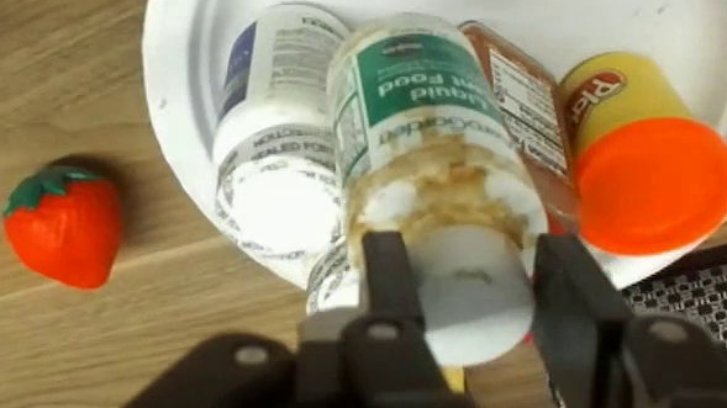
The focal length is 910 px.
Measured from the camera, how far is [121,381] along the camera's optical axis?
0.444m

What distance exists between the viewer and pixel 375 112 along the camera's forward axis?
0.649ft

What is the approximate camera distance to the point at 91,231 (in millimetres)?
338

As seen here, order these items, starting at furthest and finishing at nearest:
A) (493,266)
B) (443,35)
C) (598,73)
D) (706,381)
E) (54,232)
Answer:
(54,232) → (598,73) → (443,35) → (493,266) → (706,381)

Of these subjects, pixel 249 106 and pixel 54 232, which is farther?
pixel 54 232

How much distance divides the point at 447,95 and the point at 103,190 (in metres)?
0.189

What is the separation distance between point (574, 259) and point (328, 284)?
0.128 meters

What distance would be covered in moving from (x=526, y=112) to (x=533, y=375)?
180 mm

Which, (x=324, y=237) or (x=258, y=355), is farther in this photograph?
(x=324, y=237)

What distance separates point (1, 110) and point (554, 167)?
0.703 ft

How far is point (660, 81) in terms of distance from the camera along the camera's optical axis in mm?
300

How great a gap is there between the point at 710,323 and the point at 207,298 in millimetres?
206

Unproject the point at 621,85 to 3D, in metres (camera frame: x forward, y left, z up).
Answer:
(0.295, -0.082, 0.038)

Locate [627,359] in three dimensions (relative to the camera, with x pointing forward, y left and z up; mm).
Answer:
(127, -36, -21)

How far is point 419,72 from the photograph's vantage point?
0.670ft

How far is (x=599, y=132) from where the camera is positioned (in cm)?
28.1

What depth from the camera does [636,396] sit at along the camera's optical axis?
0.404 ft

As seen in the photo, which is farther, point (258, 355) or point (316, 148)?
point (316, 148)

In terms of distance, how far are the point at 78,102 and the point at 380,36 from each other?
0.164 meters

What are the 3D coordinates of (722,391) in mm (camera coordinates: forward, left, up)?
(113, -43, -23)

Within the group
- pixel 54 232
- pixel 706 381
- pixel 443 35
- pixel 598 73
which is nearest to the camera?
pixel 706 381

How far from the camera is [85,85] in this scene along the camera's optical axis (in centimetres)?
33.7

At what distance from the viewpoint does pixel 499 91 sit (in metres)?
0.280
